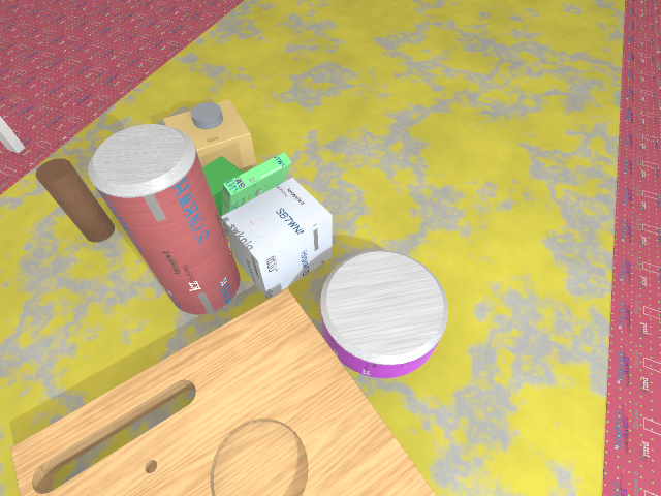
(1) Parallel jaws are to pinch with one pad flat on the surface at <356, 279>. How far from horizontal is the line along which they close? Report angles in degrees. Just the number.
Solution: 90
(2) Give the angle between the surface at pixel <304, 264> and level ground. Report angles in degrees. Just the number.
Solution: 90
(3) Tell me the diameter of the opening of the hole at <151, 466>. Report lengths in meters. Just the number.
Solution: 0.007
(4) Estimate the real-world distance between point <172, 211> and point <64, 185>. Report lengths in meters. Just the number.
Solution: 0.137
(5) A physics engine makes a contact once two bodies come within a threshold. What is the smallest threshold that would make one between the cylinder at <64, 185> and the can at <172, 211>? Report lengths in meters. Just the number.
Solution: 0.076
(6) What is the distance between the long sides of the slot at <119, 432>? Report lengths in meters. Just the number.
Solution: 0.017
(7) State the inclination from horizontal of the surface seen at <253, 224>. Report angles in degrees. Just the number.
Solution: 0
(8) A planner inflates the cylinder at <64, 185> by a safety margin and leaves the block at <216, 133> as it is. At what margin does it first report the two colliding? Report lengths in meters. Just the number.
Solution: 0.074
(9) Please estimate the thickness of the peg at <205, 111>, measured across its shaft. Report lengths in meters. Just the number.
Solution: 0.027
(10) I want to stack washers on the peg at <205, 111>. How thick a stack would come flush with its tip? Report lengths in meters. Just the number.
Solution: 0.009
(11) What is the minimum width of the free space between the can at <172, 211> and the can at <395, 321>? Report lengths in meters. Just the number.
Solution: 0.066
